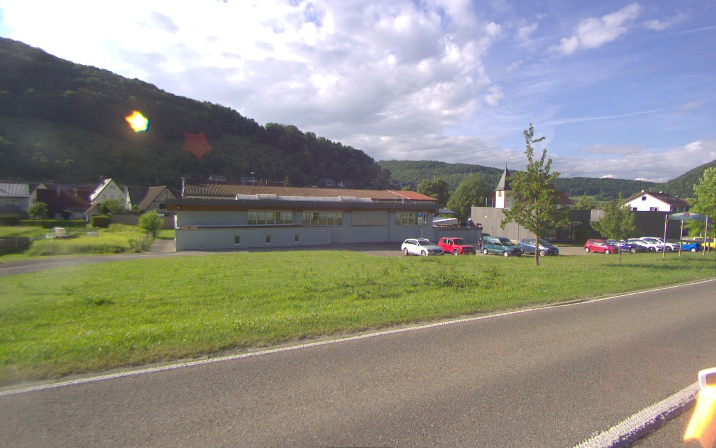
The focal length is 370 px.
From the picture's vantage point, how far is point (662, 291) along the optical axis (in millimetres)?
8606

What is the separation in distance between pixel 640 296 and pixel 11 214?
80.7 metres

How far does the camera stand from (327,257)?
22.8 meters

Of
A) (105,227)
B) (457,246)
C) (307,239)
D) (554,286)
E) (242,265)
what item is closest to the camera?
(554,286)

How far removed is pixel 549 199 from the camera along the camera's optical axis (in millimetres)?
19412

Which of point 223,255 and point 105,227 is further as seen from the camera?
point 105,227

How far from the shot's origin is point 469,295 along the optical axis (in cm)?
823

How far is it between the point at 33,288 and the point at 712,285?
62.9 ft

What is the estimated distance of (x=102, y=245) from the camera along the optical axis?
31944 millimetres

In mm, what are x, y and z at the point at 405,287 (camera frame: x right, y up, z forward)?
(1301, -1692, 10644)

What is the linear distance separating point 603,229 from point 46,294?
30212mm

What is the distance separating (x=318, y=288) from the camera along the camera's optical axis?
10.8 metres

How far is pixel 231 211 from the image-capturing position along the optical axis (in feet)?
127

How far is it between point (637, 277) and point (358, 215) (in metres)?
34.8

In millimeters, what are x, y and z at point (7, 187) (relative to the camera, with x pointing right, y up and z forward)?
(-70540, 7555, 73349)

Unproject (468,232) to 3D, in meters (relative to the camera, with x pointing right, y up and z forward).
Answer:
(15.65, -0.82, 53.15)

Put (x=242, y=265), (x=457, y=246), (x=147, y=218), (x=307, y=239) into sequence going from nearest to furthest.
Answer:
(x=242, y=265)
(x=457, y=246)
(x=307, y=239)
(x=147, y=218)

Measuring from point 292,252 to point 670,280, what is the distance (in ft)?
70.0

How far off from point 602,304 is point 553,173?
39.2 feet

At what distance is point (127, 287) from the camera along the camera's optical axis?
10.8 metres

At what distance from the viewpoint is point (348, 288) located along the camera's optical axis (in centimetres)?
1059

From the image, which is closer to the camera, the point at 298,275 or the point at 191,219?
the point at 298,275

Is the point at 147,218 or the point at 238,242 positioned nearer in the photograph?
the point at 238,242
